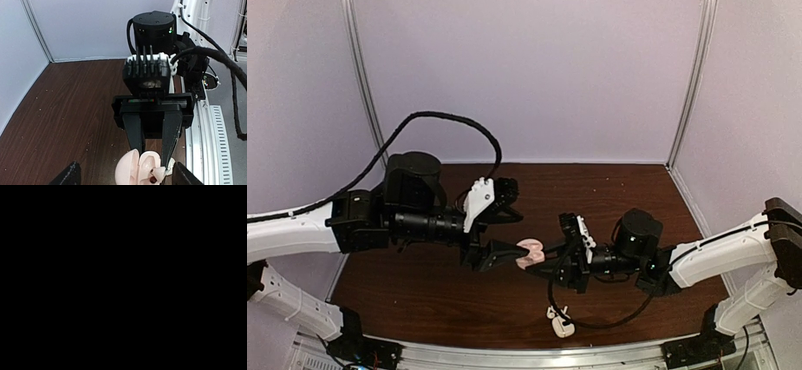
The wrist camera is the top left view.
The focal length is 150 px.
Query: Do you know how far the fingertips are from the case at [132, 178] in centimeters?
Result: roughly 3.7 cm
